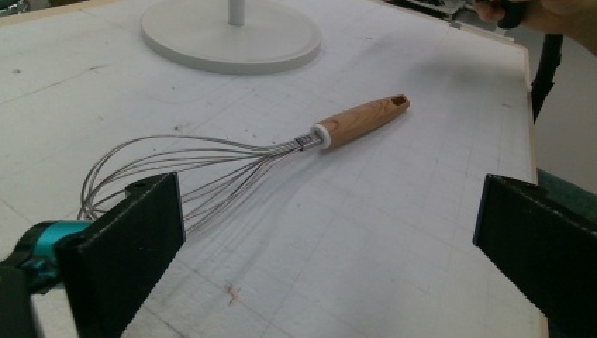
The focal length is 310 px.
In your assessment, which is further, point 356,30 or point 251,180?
point 356,30

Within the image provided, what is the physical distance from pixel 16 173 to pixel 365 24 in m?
0.455

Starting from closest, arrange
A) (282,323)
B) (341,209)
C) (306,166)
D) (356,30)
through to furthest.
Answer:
(282,323)
(341,209)
(306,166)
(356,30)

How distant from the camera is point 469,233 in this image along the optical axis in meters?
0.201

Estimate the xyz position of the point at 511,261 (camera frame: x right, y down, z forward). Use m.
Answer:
(0.052, 0.022, 0.074)

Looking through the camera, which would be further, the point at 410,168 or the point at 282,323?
the point at 410,168

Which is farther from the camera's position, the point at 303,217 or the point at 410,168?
the point at 410,168

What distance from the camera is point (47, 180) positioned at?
0.181m

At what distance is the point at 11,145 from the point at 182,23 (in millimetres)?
221

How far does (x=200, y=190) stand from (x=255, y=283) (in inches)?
2.78

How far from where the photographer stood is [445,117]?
30.5 cm

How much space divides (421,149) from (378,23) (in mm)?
311

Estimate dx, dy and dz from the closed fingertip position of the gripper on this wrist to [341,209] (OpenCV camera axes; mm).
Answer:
(18, 19, 86)

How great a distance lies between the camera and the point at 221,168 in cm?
21.0

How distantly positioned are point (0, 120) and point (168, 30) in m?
0.178

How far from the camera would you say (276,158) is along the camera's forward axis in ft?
0.738

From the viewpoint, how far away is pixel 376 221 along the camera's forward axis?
19.6 cm

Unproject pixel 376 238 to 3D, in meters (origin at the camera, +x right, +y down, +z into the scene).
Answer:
(0.048, 0.043, 0.187)

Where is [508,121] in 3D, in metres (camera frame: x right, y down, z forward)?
(0.220, -0.050, 0.318)

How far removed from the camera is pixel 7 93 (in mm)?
232

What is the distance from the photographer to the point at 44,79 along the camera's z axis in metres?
0.252

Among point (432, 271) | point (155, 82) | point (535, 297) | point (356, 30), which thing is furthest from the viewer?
point (356, 30)

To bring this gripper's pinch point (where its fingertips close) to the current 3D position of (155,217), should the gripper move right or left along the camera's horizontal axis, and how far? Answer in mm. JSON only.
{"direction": "left", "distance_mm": 48}

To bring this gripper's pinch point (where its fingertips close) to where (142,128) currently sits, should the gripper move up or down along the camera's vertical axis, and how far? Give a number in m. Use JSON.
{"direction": "up", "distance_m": 0.037}

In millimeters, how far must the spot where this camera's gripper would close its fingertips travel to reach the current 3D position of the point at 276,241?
74

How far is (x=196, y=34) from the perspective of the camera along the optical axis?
0.332m

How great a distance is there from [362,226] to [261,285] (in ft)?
0.241
